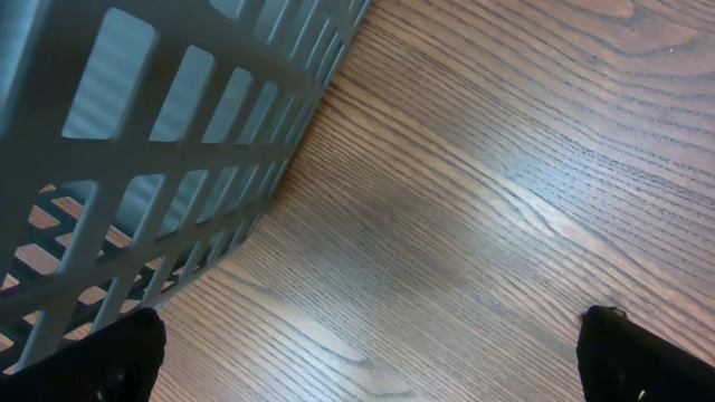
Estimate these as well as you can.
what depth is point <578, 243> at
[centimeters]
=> 23 cm
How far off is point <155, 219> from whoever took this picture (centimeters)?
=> 12 cm
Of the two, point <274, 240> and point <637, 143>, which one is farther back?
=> point <274, 240>
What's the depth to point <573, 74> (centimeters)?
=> 22 cm
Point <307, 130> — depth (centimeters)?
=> 26 cm
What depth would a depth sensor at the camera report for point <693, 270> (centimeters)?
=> 22 cm
